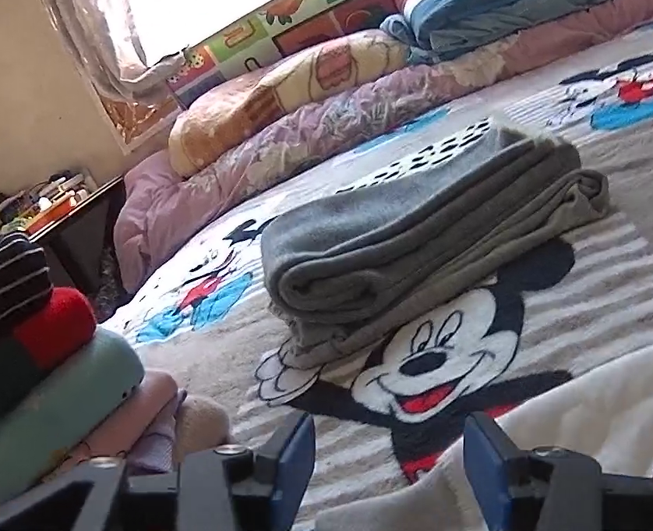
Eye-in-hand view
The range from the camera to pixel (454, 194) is 0.40 metres.
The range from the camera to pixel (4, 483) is 0.26 metres.
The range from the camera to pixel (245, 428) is 0.37 metres.
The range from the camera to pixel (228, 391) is 0.43 metres.
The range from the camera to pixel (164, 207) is 1.32 metres.
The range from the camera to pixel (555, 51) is 1.00 metres.
